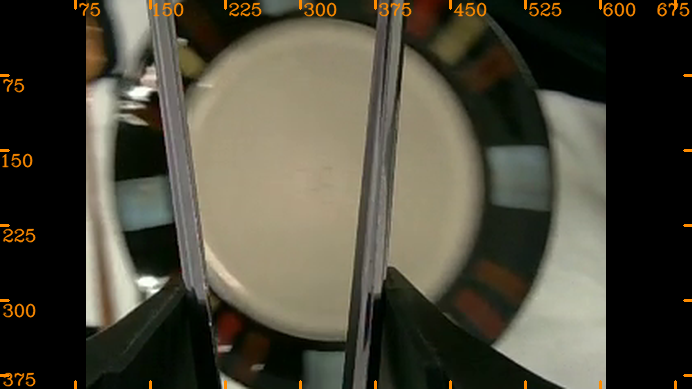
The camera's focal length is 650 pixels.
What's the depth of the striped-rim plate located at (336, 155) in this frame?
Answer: 312 millimeters
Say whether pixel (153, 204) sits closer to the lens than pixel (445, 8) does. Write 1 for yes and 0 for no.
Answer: 0
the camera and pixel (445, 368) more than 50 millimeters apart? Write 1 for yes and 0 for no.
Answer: 1
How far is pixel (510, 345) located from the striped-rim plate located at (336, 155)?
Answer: 121 millimeters
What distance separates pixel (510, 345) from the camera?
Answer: 302 millimeters
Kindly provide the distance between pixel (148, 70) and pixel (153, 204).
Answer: 70 millimeters
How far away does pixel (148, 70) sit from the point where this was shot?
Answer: 324 millimeters
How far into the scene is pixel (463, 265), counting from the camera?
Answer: 294 millimeters
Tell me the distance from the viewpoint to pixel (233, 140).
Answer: 327 millimeters
